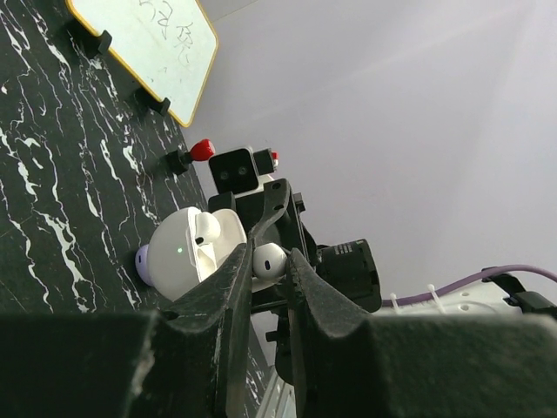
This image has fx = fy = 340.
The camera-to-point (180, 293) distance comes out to 16.6 cm.
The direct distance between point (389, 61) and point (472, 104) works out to 17.5 cm.
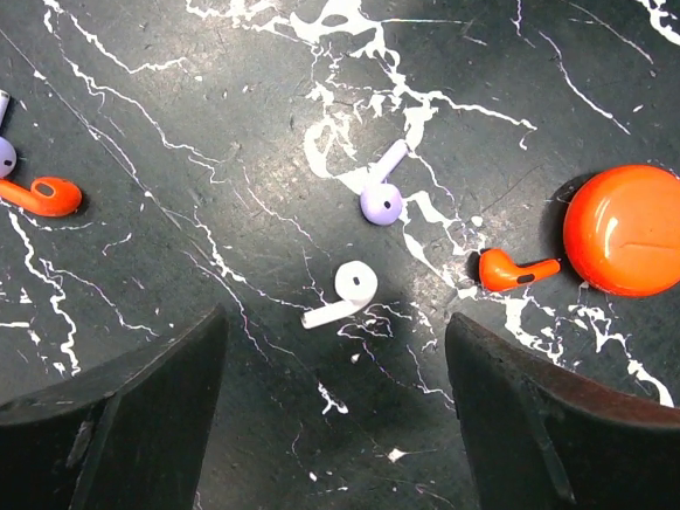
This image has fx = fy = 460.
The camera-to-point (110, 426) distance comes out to 7.5 cm.
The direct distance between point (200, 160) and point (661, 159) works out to 18.3 cm.
